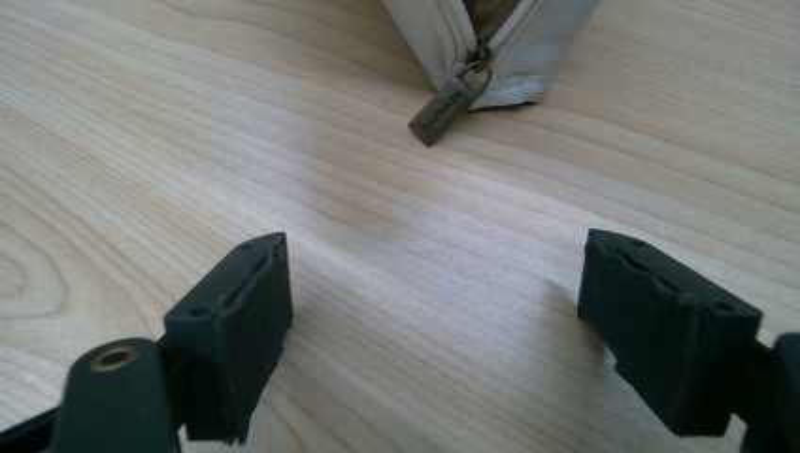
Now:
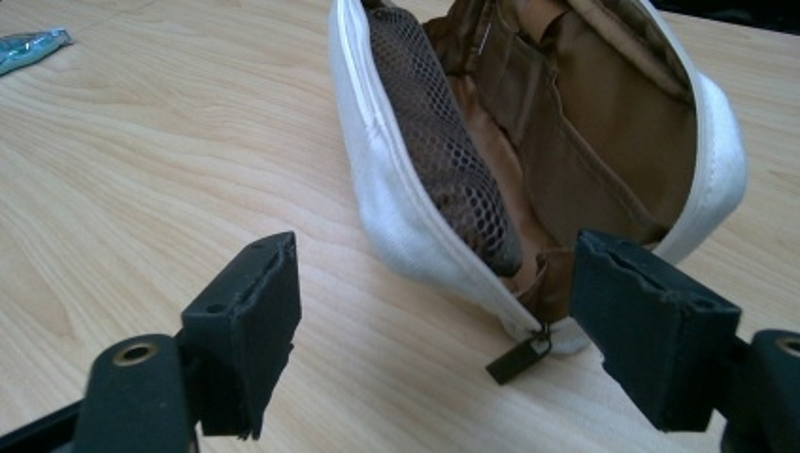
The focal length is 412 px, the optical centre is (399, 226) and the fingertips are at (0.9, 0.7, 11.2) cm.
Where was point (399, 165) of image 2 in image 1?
out of view
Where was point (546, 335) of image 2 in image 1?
[482, 59]
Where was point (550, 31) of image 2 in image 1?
out of view
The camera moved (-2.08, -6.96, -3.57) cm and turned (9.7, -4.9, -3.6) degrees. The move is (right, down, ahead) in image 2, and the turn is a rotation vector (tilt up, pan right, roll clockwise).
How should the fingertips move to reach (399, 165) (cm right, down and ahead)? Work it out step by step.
In image 1: out of view, so can't triangulate
Depth by eye ≈ 12.3 cm
Right of the camera = (x - centre x) × depth / focal length = (399 - 399) × 12.3 / 412 = 0.0 cm
Down from the camera = (y - centre y) × depth / focal length = (165 - 226) × 12.3 / 412 = -1.8 cm
From the fingertips = (right, down, depth) - fingertips = (0.0, -1.8, 12.3) - (0.9, 0.7, 11.2) = (-0.9, -2.5, 1.1) cm
Between the fingers? no
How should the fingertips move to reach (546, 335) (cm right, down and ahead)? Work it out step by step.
In image 1: (482, 59)
Lens distortion: small
With the camera's turn undone = (482, 59) rotated by (-9.7, 4.9, 3.6) degrees = (522, 139)
Shift in y = 139 - 335 = -196 px
Pixels from centre = 139 - 226 = -87 px
Depth = (focal length × move down - pixels from centre × move ahead) / shift = (412 × (-6.96) - (-87) × (-3.57)) / (-196) = (-2867.52 - 310.59) / (-196) = -3178.11 / (-196) = 16.2 cm
Right of the camera = (x - centre x) × depth / focal length = (546 - 399) × 16.2 / 412 = 5.8 cm
Down from the camera = (y - centre y) × depth / focal length = (335 - 226) × 16.2 / 412 = 4.3 cm
From the fingertips = (right, down, depth) - fingertips = (5.8, 4.3, 16.2) - (0.9, 0.7, 11.2) = (4.9, 3.6, 5.0) cm
Between the fingers? no
